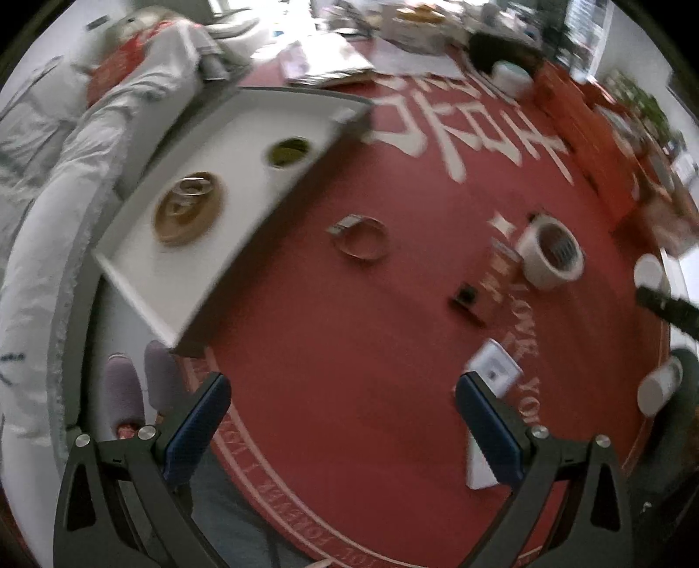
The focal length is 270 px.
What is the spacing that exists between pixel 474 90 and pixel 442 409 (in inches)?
16.71

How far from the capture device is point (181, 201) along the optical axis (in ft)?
0.70

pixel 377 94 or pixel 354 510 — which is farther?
pixel 377 94

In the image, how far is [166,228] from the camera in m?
0.21

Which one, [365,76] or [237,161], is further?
[365,76]

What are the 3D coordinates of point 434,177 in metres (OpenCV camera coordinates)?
(0.083, -0.111, 0.217)

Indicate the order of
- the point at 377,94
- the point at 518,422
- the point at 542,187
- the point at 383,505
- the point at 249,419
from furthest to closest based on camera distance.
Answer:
the point at 377,94, the point at 542,187, the point at 249,419, the point at 383,505, the point at 518,422

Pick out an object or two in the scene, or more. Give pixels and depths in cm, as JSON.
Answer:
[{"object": "wooden disc", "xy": [188, 214], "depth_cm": 21.3}, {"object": "metal hose clamp", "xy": [361, 238], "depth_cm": 20.2}, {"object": "masking tape roll", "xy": [553, 256], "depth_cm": 18.0}, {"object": "white tray", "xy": [245, 188], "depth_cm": 23.0}]

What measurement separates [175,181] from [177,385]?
43.2 centimetres

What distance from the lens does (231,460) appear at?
156mm

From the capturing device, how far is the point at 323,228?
20.9 cm

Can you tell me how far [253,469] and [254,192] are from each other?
0.23m

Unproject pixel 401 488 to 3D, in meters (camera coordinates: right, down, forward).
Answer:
(0.038, 0.125, 0.141)

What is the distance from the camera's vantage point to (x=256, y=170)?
0.24 metres

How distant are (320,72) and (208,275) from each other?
0.32 meters

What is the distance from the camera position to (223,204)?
22.6 centimetres

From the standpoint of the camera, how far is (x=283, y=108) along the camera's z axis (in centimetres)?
27.2

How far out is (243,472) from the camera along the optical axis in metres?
0.15
